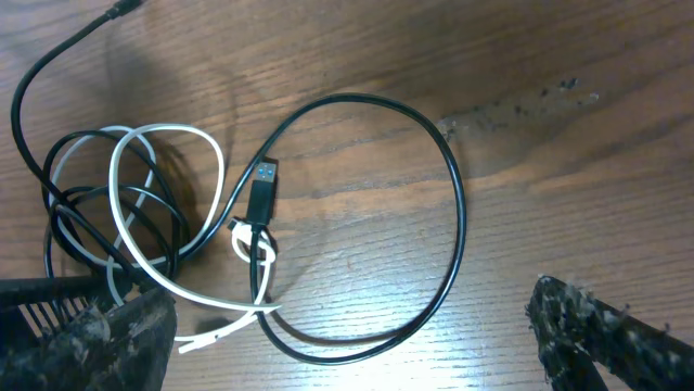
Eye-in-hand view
Q1. Is it the case that the surface at (203, 348) lies farther from the camera than the surface at (432, 113)? Write 1 for yes and 0 for no.
A1. 1

Q2. Taking depth into account, what's the distance between the surface at (203, 348) and the surface at (231, 177)? Use centimeters. Answer in a sentence.
A2. It comes to 12.2cm.

Q3. If I'm looking through this camera, how far away is the surface at (40, 241)? Use centimeters. Tell me briefly.
A3. Roughly 28.7cm from the viewpoint.

Q4. Of the surface at (127, 61) and the surface at (495, 70), which lies nearer to the camera? Tell me briefly.
A4. The surface at (495, 70), it seems.

Q5. Work out how far the surface at (40, 241) is from the surface at (127, 61). Use centimeters. Answer in a sentence.
A5. It's about 16.6cm.

Q6. Camera distance of the surface at (156, 241)? Use centimeters. Tell me briefly.
A6. 25.5cm from the camera.

Q7. Report the depth value at the surface at (231, 177). Use centimeters. Tell me briefly.
A7. Close to 23.8cm.

